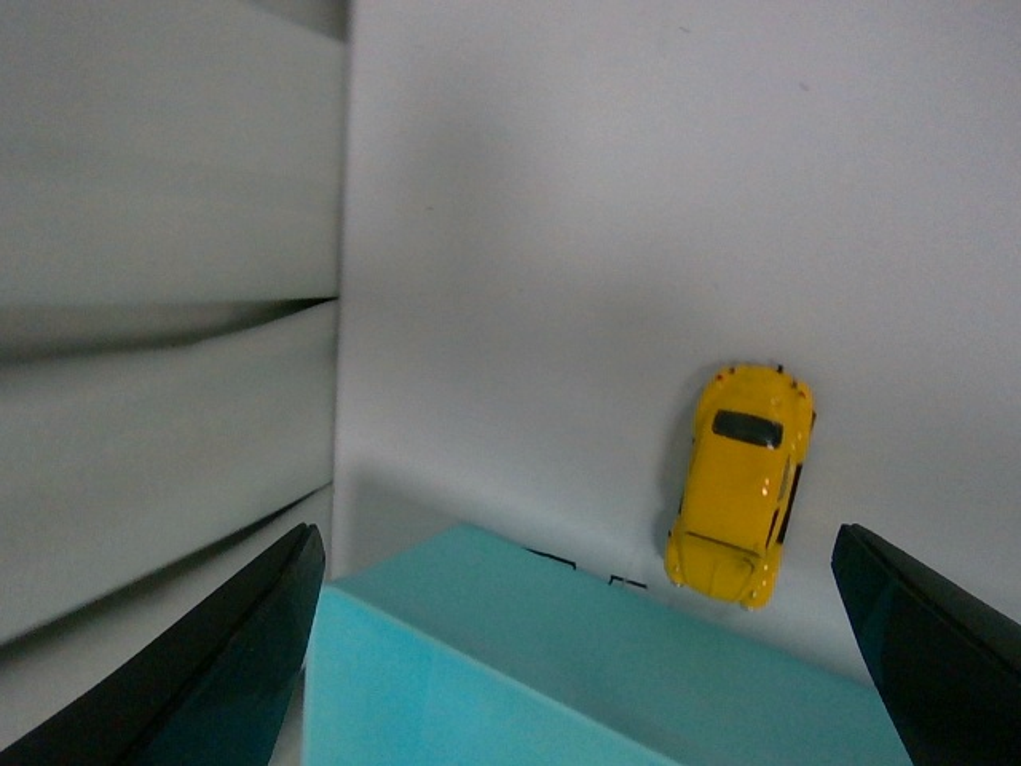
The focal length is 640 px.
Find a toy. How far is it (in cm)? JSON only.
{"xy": [742, 484], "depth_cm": 24.1}
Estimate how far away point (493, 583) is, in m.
0.294
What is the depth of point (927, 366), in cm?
24.4
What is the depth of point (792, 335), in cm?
26.4
